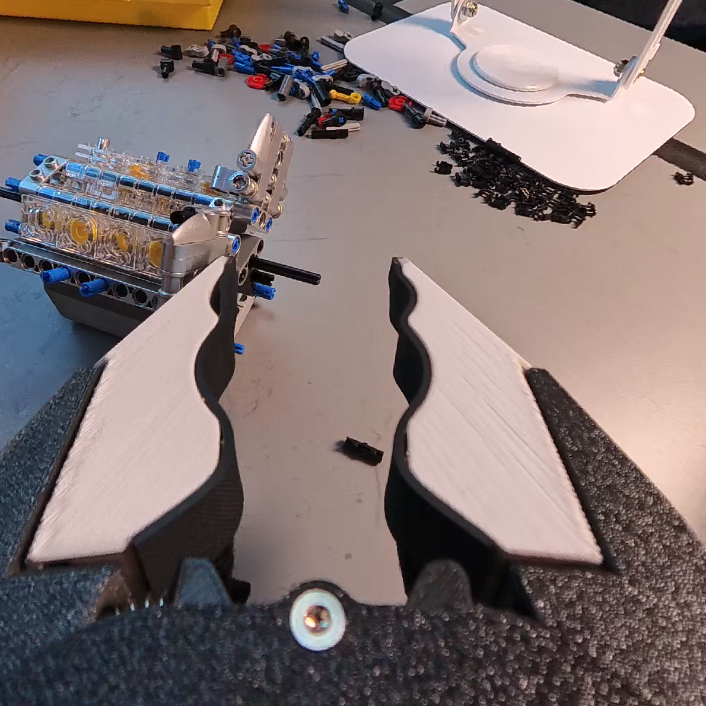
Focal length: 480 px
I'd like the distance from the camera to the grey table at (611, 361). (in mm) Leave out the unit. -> 231
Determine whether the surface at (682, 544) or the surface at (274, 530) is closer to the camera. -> surface at (682, 544)
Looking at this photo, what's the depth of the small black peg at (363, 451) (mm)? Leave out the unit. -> 192
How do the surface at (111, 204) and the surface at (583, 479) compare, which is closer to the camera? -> surface at (583, 479)
